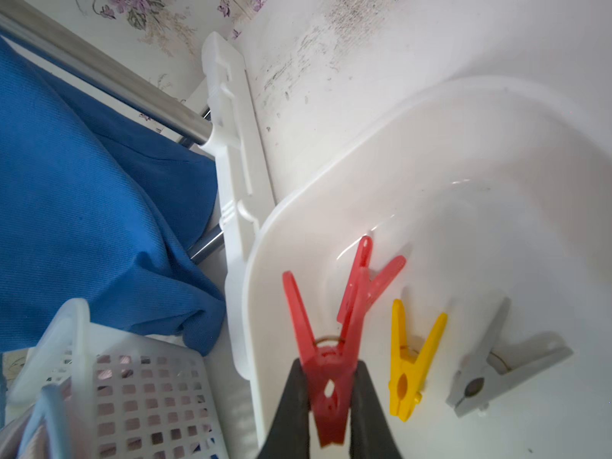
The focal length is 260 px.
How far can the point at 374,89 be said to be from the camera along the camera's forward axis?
0.212 metres

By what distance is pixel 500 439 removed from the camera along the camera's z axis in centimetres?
11.1

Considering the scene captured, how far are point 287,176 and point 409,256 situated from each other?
0.143m

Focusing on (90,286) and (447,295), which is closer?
(447,295)

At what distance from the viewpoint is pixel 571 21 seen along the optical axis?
133 mm

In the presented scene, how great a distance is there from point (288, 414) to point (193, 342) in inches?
7.87

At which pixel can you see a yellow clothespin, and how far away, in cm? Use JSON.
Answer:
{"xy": [406, 370], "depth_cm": 13.2}

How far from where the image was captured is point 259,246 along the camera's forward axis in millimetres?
151

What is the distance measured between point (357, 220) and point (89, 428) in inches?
6.83

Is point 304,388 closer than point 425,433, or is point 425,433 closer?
point 304,388

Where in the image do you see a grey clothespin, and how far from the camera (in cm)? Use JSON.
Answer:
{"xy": [487, 370], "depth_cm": 11.4}

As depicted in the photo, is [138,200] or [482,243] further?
[138,200]

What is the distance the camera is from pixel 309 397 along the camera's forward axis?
0.244 feet

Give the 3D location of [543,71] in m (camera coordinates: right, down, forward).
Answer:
(0.139, -0.086, 0.136)

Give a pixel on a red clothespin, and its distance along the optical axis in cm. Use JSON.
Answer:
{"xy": [326, 370], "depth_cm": 7.9}

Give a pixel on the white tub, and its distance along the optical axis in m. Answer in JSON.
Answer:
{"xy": [283, 209], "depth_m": 0.146}

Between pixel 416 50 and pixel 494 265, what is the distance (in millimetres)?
167

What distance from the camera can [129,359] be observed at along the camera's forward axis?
188 mm

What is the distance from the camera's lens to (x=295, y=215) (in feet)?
0.491

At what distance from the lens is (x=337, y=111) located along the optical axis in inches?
9.18

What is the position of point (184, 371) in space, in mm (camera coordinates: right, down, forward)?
(-95, 106, 217)
